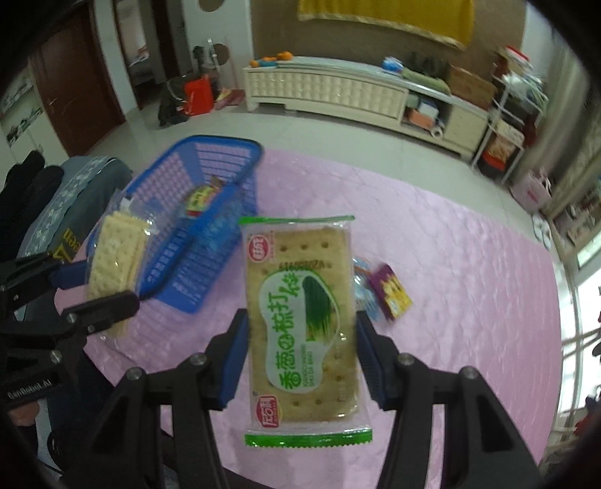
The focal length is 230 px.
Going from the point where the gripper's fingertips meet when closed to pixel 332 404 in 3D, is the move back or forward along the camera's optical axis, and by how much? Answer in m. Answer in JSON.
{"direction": "back", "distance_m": 0.031}

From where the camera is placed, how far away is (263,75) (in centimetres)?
122.5

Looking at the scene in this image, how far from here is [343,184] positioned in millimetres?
444

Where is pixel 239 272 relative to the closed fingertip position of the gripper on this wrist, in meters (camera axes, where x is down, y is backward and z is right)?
(-0.010, -0.214, -0.096)

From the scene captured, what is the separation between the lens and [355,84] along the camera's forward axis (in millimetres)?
1127

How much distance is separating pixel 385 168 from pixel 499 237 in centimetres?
87.9

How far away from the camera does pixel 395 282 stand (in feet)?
1.032

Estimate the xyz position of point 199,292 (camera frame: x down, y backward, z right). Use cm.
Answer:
(5.1, -29.2, -13.9)

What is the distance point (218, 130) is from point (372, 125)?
109.4cm

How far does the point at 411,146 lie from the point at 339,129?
49.9cm

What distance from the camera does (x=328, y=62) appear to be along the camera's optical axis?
112.5 centimetres

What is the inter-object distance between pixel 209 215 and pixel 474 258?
1.496 ft

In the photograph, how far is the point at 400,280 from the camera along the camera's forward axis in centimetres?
33.7

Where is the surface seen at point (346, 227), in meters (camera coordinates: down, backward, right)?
(-0.016, -0.128, 0.025)

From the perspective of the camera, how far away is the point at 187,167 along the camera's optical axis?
13.67 inches

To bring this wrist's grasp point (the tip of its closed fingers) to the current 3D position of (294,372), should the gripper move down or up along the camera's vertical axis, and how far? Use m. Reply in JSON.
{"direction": "down", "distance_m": 0.021}

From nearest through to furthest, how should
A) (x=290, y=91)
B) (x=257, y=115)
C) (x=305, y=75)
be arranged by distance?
(x=305, y=75) → (x=290, y=91) → (x=257, y=115)

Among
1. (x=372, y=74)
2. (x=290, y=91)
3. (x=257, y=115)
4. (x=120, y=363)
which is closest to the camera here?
(x=120, y=363)

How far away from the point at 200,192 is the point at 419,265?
38.8 cm

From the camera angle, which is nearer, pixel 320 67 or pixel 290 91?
pixel 320 67

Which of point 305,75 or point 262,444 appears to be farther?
point 305,75

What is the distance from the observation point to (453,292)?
12.76 inches

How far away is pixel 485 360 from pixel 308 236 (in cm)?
37.6

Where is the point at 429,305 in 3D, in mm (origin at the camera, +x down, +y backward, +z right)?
(78, -314, 201)

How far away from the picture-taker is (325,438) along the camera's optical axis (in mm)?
93

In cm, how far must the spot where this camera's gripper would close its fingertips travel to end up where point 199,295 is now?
22.0

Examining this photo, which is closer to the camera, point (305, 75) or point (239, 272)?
point (239, 272)
